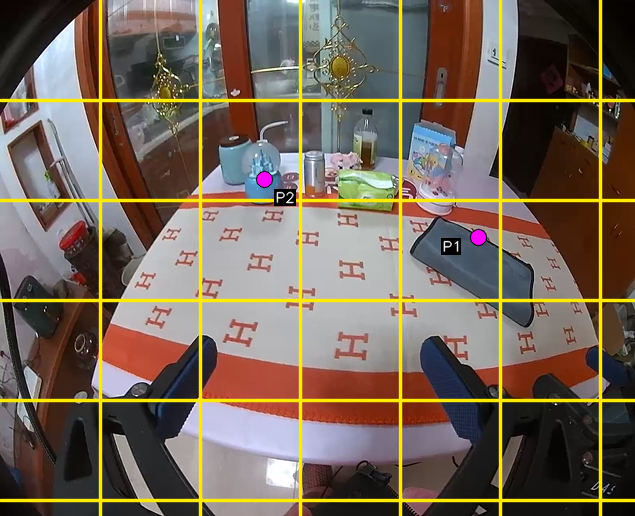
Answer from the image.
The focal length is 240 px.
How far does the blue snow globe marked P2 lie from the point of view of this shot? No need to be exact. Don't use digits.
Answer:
twenty-two inches
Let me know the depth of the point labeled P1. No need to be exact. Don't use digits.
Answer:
nineteen inches
